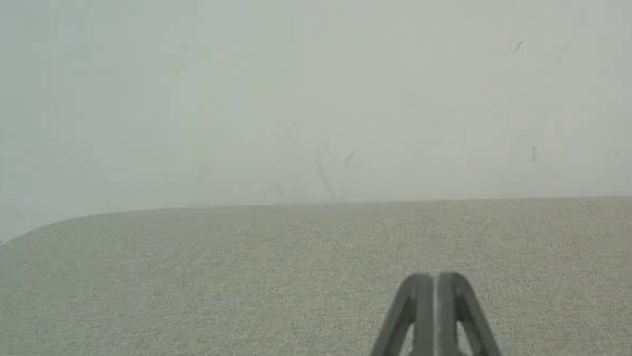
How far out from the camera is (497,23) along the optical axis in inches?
22.23

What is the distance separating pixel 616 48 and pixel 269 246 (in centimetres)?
43.0

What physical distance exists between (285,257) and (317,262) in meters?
0.028

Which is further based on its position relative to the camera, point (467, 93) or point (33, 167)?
point (33, 167)

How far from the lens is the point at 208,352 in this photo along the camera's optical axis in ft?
1.092

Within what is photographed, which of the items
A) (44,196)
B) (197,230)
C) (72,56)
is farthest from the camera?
(44,196)

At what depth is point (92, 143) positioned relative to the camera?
0.715 meters

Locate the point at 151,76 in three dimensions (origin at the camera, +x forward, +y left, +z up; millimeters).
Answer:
(664, 176, 110)

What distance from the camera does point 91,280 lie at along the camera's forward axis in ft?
1.469

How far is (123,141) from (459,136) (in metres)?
0.395

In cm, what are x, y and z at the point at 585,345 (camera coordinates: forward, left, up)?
(27.0, -14.7, -9.4)

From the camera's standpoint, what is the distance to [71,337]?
0.378 metres

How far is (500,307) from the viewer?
1.026ft

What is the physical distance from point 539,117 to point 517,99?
0.036m

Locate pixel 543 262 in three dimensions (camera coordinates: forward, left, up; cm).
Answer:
(35.6, -15.9, -6.0)

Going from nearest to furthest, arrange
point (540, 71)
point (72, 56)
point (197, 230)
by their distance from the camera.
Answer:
point (197, 230) < point (540, 71) < point (72, 56)

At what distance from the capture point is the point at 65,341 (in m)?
0.375

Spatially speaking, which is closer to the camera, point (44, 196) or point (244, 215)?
point (244, 215)

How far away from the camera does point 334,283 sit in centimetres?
37.8

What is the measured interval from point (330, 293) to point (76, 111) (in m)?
0.458

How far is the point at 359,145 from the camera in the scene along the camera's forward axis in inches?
25.73

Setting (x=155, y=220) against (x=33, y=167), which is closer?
(x=155, y=220)

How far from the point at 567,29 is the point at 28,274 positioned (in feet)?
1.814
